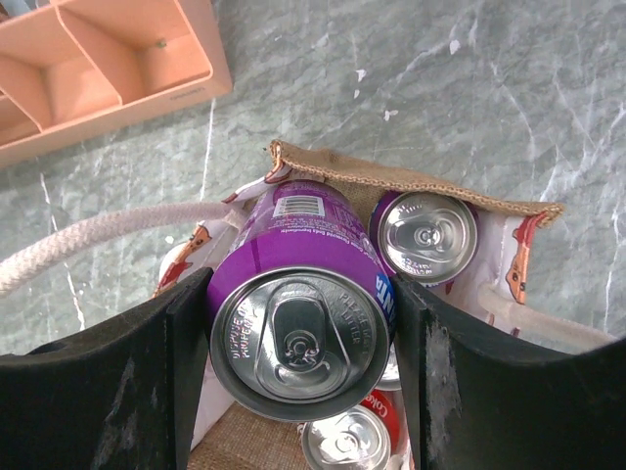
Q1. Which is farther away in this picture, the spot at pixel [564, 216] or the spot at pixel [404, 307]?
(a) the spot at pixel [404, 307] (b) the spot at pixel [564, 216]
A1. b

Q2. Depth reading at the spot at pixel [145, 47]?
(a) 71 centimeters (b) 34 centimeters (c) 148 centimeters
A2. b

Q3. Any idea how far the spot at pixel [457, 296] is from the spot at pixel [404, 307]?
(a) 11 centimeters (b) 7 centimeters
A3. a

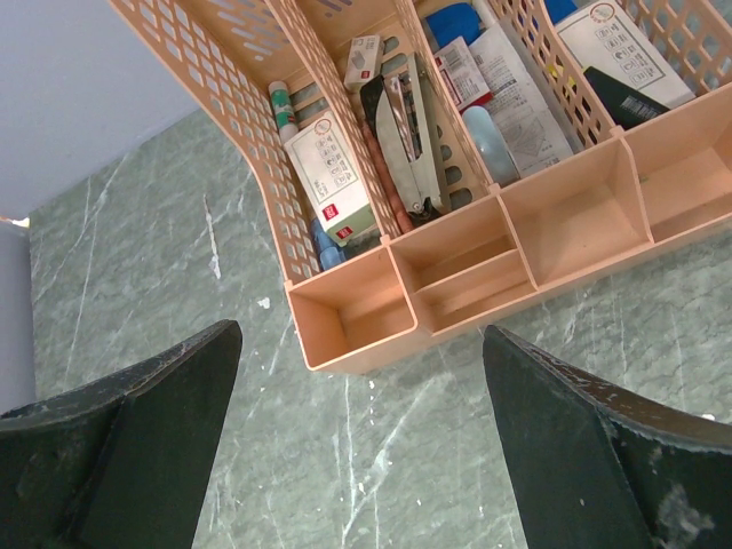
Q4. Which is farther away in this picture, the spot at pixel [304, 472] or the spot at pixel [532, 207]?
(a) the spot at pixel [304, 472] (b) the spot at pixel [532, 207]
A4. a

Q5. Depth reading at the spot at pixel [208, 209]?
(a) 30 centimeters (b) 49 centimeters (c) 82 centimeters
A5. b

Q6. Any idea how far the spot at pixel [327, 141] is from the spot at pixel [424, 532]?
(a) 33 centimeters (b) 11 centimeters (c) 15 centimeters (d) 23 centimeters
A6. a

